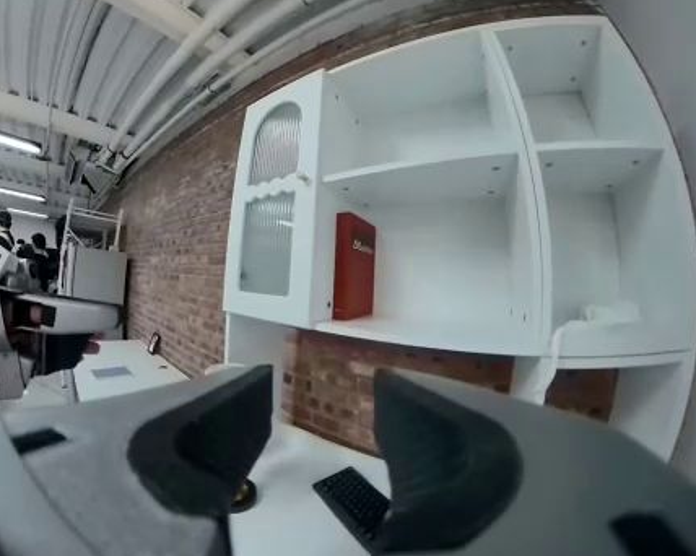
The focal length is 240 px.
the spot at 215,52 minus the glazed cabinet door at 269,218 depth	311 millimetres.
shallower of the spot at 208,125 and the spot at 500,52	The spot at 500,52.
estimated depth of the red book at 353,264	584 millimetres.
farther from camera (the spot at 360,384 vs the spot at 556,277)	The spot at 360,384.
depth reading for the spot at 373,257	688 millimetres.
estimated depth of the spot at 324,181	510 millimetres.
the glazed cabinet door at 269,218 to the red book at 353,264 straight line	237 millimetres.
